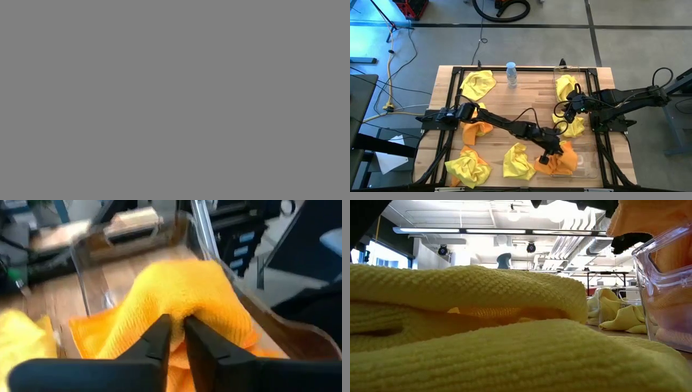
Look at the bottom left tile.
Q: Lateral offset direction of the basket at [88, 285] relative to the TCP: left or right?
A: left
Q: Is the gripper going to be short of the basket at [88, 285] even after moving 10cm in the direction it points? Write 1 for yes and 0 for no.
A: 1
